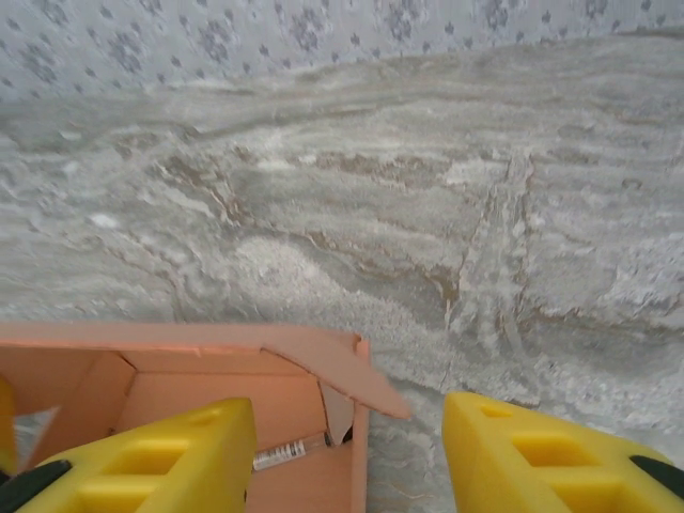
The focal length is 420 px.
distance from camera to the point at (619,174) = 13.0 in
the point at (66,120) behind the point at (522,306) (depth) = 9.1 in
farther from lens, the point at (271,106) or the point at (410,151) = the point at (271,106)
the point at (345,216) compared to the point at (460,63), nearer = the point at (345,216)
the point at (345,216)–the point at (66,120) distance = 15.4 in
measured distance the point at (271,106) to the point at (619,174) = 13.5 in
